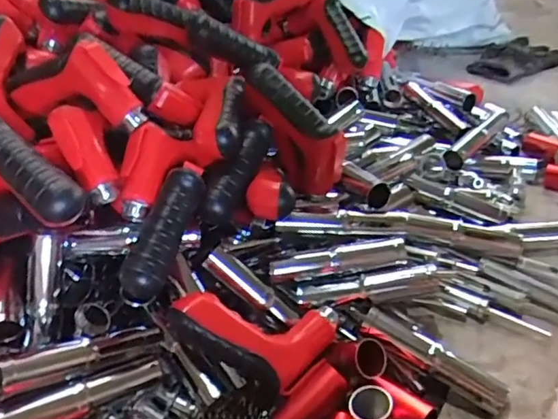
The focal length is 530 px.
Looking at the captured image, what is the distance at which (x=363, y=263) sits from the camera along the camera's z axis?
1.584 ft

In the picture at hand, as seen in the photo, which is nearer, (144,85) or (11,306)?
(11,306)

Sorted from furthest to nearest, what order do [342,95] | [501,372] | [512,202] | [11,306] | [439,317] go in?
[342,95], [512,202], [439,317], [501,372], [11,306]

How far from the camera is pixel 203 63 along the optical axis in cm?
57.7

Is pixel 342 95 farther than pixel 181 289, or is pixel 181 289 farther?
pixel 342 95

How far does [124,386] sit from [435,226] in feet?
1.046

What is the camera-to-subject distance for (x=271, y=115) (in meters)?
0.504

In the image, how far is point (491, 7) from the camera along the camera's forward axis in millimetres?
941

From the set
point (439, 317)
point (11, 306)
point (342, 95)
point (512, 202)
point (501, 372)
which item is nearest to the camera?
point (11, 306)

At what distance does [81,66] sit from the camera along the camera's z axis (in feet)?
1.451

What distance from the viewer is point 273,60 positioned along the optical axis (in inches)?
23.55

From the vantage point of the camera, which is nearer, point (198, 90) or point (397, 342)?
point (397, 342)

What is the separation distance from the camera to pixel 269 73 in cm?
49.5

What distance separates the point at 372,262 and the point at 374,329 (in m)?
0.062

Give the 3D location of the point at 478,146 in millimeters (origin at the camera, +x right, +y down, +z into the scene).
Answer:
(243, -77, 646)

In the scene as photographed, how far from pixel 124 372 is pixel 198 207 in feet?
0.468

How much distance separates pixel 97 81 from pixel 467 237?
1.213ft

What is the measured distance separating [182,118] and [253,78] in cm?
7.7

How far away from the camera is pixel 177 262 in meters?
0.465

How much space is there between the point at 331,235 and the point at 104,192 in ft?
0.682

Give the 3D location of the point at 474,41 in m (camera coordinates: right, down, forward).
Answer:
(0.351, -0.301, 0.949)

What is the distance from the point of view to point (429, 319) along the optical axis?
510 mm

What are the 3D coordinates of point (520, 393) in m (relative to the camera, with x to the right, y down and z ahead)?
(0.200, 0.152, 0.443)
